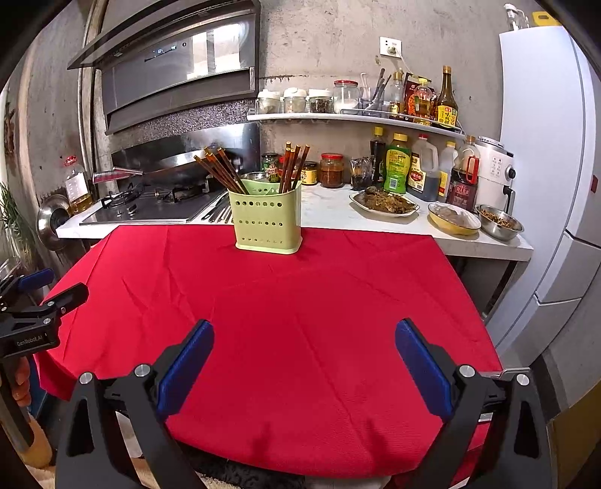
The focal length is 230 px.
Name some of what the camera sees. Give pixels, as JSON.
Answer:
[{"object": "white fridge", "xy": [545, 169]}]

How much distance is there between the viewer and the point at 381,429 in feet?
0.636

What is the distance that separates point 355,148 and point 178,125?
0.803 m

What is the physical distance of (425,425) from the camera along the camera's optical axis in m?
0.188

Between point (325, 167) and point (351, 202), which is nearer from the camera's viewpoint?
point (351, 202)

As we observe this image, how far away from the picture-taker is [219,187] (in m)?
0.862

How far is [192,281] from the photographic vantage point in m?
0.403

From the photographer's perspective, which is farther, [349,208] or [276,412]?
[349,208]

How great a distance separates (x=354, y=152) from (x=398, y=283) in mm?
653

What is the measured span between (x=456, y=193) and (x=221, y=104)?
0.981 meters

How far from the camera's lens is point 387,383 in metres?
0.244

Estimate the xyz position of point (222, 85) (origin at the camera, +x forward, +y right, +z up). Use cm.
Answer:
(69.9, -32.5, 69.0)

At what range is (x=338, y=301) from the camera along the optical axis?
1.209 ft

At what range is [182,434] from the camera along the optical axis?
17.8 centimetres

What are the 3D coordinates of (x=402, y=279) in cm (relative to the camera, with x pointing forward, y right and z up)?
(40.9, 18.8, -4.2)

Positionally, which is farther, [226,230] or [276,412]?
[226,230]

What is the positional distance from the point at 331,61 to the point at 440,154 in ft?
1.823

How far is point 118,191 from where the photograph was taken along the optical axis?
1030mm
